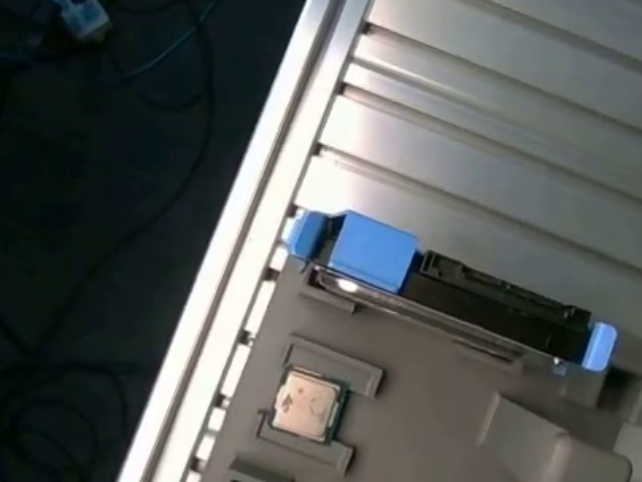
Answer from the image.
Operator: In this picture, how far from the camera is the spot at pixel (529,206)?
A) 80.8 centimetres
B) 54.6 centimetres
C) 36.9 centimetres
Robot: C
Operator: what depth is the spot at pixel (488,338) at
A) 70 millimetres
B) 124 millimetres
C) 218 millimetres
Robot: C
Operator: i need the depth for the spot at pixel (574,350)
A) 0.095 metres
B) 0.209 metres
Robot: B
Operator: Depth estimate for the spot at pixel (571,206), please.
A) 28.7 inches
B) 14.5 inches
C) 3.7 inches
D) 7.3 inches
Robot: B
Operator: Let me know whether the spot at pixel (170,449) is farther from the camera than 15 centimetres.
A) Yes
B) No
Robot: A
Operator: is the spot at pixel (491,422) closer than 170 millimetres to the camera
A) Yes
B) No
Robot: B
